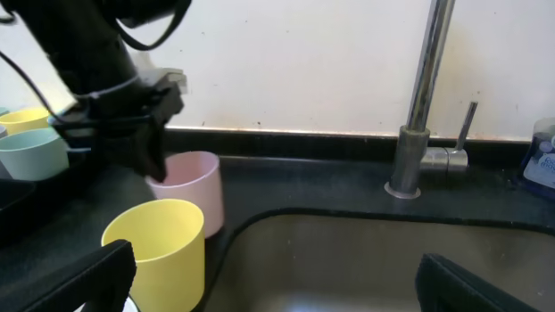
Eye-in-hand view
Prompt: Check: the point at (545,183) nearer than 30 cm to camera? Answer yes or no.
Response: no

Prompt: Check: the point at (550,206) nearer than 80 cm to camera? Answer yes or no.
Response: yes

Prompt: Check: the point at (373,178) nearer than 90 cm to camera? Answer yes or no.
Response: yes

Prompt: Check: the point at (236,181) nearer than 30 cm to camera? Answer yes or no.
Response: no

